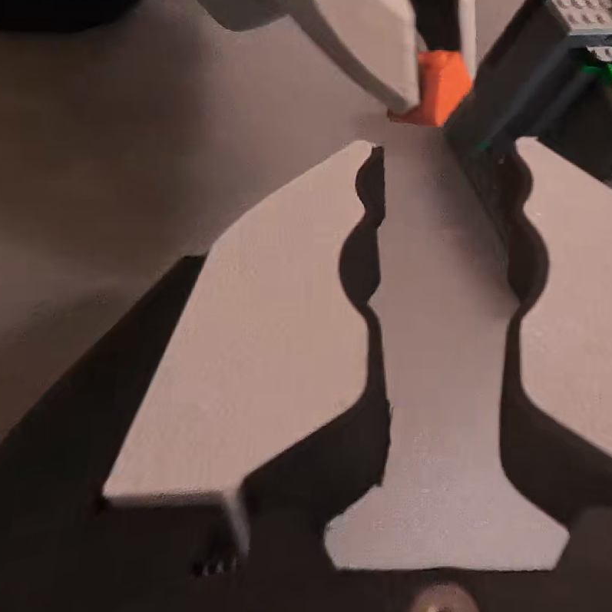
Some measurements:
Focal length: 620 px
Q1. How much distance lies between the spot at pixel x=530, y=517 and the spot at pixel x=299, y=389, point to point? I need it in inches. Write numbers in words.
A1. Six inches.

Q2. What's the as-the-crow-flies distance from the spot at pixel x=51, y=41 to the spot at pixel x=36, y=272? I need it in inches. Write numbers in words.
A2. Three inches.

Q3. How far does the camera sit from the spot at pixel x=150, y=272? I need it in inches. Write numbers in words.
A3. Eight inches.

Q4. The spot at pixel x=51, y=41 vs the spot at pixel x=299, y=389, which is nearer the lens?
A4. The spot at pixel x=299, y=389.

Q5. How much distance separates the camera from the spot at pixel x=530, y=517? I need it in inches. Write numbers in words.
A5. Eight inches.

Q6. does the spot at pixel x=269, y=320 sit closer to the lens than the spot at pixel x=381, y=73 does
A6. Yes.

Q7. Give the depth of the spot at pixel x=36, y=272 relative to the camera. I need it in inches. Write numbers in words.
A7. Eight inches.

